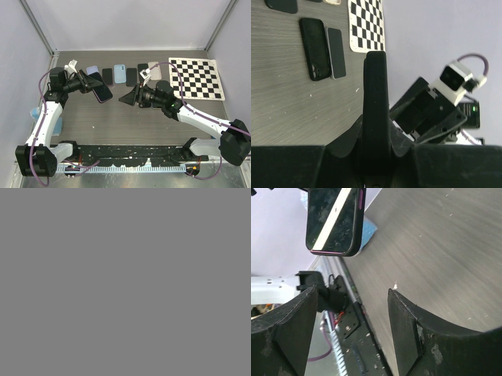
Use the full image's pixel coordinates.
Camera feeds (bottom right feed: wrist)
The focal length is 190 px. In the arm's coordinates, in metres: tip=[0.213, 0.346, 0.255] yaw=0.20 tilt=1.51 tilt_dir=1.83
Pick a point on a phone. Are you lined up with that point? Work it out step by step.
Phone: pixel (338, 212)
Going straight down, the gripper lands at: (471, 343)
Offset right in the image ≈ -0.001 m
Offset up in the image ≈ 0.080 m
Image right, in the arm's axes = (cos(yaw), sin(yaw)) = (cos(0.20), sin(0.20)) = (0.980, 0.199)
Image up, in the arm's axes = (-sin(yaw), cos(yaw)) = (-0.199, 0.980)
Move = offset right * image right + offset up * image up = -0.001 * (0.980, 0.199) + 0.080 * (-0.199, 0.980) = (-0.017, 0.078) m
Target = tip + move = (0.213, 0.346) + (-0.017, 0.078) = (0.196, 0.424) m
Distance to move = sqrt((-0.017)^2 + 0.078^2) = 0.080 m
Lined up (within 0.02 m)? 0.080 >= 0.02, so no
